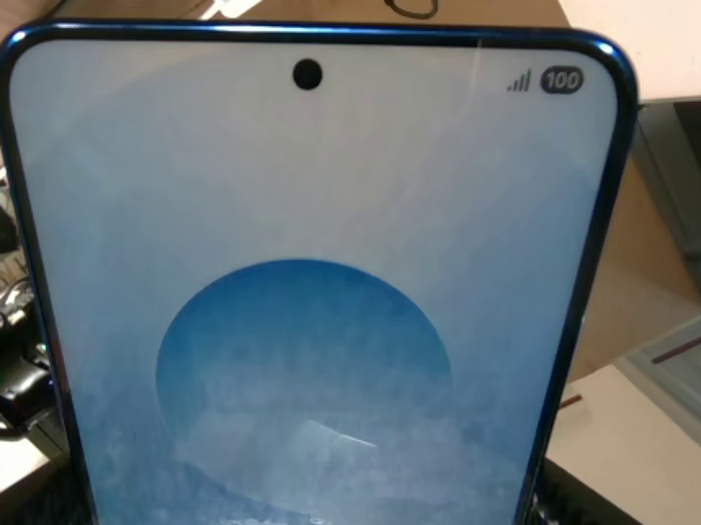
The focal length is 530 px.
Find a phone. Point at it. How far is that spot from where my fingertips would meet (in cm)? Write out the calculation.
Where the fingertips would meet: pixel (305, 483), depth ≈ 9.5 cm
Phone: pixel (314, 195), depth ≈ 6.8 cm
Forward = object depth − fingertip depth = 6.8 − 9.5 = -2.7 cm
Right of the fingertips ≈ 0.1 cm
Down from the fingertips ≈ -4.6 cm
Total distance = √(forward² + right² + down²) = √((-2.7)² + 0.1² + (-4.6)²) = 5.3 cm
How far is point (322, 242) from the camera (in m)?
0.070
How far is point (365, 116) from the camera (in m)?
0.064
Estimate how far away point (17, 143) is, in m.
0.066
